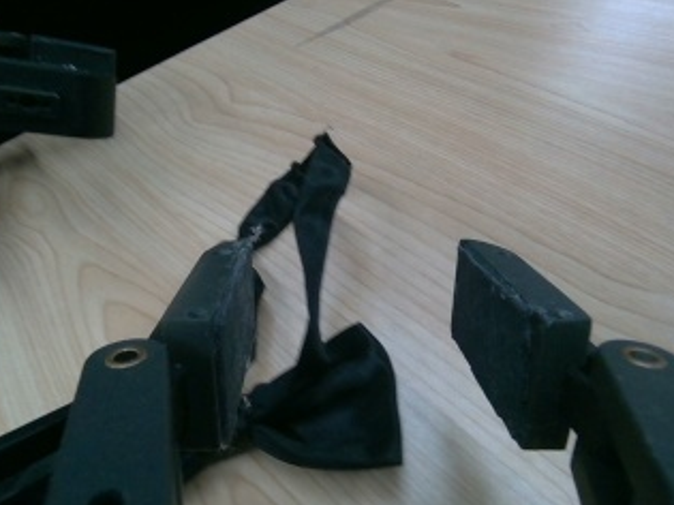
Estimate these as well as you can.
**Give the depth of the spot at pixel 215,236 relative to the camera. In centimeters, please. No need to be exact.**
Depth: 19 centimeters.

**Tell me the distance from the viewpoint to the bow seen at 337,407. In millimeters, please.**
About 123 millimeters from the camera.

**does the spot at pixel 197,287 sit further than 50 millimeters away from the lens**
yep

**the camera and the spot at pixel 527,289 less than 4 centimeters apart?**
nope

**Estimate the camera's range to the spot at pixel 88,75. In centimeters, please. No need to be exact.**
Depth: 15 centimeters.

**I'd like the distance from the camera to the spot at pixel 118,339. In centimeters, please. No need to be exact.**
I'd estimate 16 centimeters.

